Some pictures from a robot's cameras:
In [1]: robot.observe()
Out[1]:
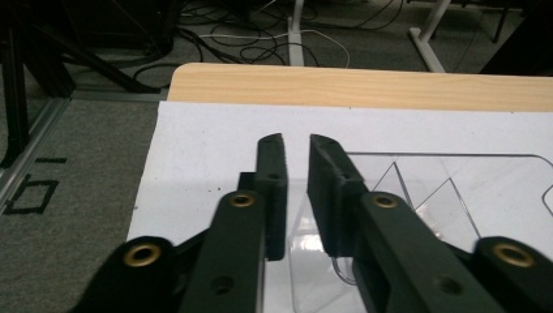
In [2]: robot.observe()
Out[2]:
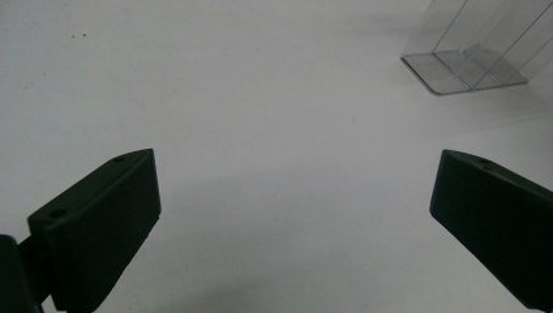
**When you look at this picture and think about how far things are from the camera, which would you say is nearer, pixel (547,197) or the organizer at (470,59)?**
pixel (547,197)

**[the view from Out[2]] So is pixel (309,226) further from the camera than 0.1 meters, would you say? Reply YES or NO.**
YES.

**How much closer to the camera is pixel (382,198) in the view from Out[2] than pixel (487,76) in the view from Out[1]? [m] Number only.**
0.232

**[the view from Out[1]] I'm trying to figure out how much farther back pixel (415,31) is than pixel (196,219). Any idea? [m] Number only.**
1.420

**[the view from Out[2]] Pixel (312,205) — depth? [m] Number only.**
0.170

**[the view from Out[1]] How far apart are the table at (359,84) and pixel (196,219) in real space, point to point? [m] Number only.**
0.273

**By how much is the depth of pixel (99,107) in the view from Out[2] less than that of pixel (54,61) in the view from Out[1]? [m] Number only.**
0.830

